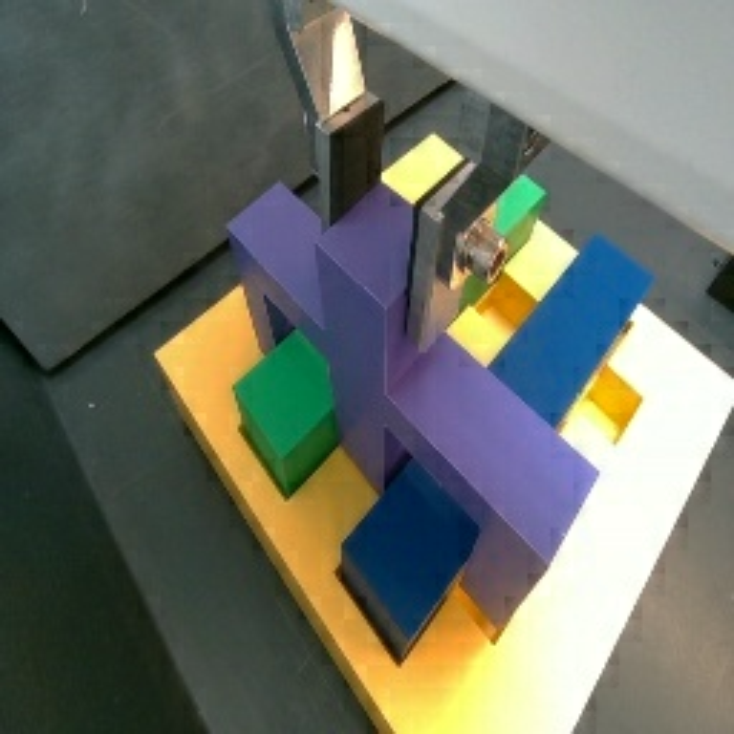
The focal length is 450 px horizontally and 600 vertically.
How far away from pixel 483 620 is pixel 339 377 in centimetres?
11.4

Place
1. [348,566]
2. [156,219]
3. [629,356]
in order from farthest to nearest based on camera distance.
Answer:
[156,219], [629,356], [348,566]

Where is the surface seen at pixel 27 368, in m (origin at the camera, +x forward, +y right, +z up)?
(0.286, -0.213, 0.001)

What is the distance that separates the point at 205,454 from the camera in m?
0.267

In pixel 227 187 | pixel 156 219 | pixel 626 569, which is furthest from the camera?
pixel 227 187

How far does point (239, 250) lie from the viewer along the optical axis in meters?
0.198

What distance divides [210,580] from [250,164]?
0.763 feet

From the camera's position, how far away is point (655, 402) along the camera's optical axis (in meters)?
0.237

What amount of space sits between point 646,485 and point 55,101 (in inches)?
14.89

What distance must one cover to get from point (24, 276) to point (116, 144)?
0.284 feet

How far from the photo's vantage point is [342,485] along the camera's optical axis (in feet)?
0.698

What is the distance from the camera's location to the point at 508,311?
0.940ft

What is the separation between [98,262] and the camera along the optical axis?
301 mm

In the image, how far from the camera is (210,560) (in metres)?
0.248

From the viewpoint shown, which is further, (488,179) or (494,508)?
(494,508)

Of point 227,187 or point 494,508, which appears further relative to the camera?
point 227,187

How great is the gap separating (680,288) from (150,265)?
0.402m

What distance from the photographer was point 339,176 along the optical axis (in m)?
0.137

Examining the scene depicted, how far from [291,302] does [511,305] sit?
16.1 centimetres

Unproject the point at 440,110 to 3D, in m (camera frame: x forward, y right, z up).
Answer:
(0.444, 0.081, 0.194)

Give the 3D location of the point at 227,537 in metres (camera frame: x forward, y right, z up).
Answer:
(0.254, -0.074, -0.071)

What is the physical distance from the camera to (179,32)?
315 millimetres

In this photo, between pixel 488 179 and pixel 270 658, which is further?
pixel 270 658
